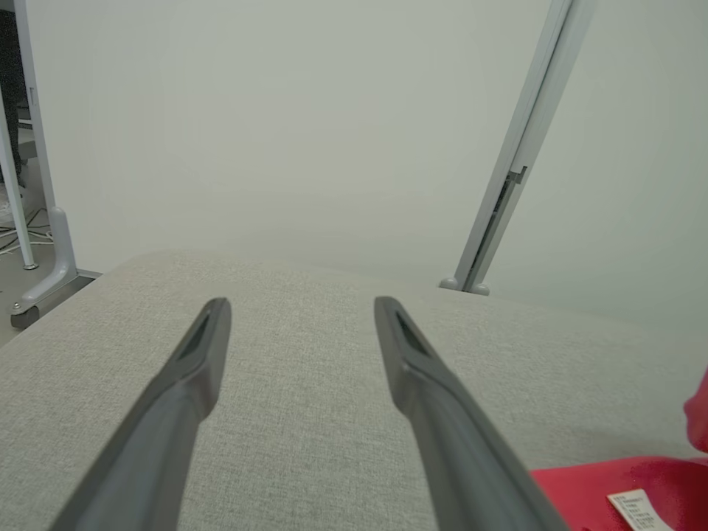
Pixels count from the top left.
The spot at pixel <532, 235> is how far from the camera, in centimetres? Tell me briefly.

Looking through the camera, the spot at pixel <532, 235> is about 79.9 centimetres away.

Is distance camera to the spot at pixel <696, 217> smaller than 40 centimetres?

no

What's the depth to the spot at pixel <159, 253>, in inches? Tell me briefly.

The spot at pixel <159, 253> appears at a camera distance of 17.9 inches.

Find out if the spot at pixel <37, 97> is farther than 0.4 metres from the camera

yes

